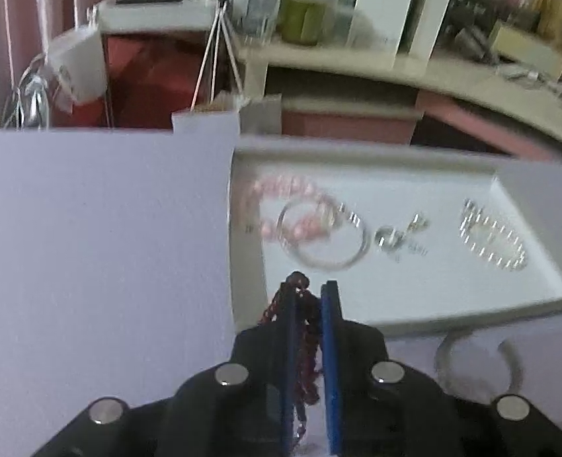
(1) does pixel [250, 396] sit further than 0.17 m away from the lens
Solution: no
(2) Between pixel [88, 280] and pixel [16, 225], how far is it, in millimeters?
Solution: Roughly 102 mm.
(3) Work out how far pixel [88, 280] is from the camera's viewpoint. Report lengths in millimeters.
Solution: About 279 mm.
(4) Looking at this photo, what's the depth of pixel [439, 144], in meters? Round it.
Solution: 0.83 m.
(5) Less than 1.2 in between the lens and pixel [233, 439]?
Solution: no
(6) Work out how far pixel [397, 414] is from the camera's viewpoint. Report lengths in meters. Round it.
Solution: 0.07 m.
